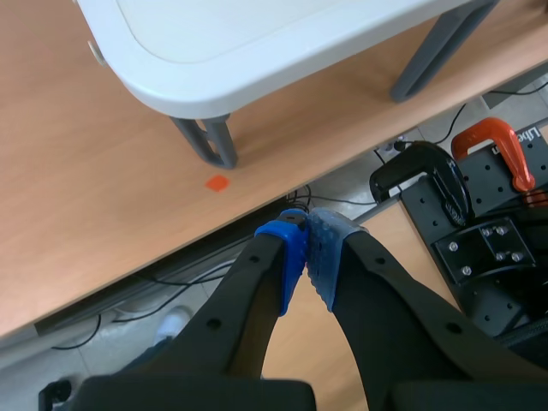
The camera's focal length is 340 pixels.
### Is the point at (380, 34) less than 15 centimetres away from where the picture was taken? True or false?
False.

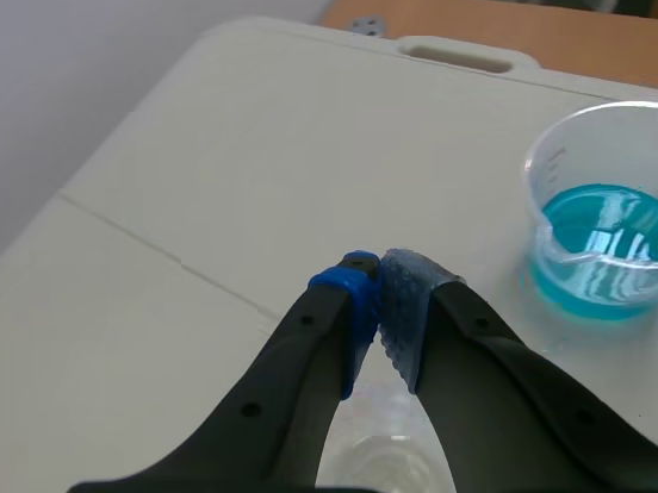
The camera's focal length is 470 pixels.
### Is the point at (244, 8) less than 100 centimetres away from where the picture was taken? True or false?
True.

